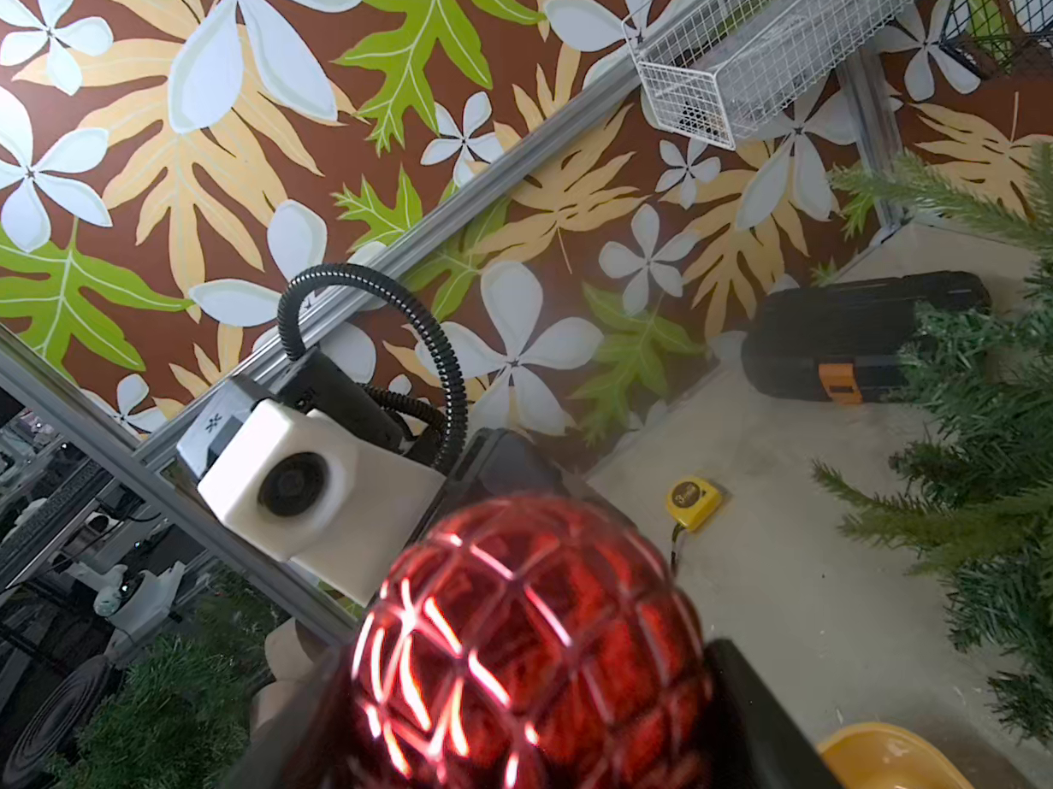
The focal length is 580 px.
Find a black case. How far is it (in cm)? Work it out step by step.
Location: (825, 342)
Edges: (859, 281), (873, 400)
Span in the image = sqrt((873 - 859)^2 + (400 - 281)^2) = 120 px
Physical span: about 14.3 cm
Depth = focal length * physical span / span in the image = 580 * 14.3 / 120 = 69.1 cm
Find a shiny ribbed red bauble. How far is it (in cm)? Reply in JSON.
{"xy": [529, 674], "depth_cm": 6.8}
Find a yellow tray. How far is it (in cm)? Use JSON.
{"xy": [882, 762], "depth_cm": 41.5}
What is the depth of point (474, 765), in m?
0.07
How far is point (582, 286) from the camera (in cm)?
79.3
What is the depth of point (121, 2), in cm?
54.3
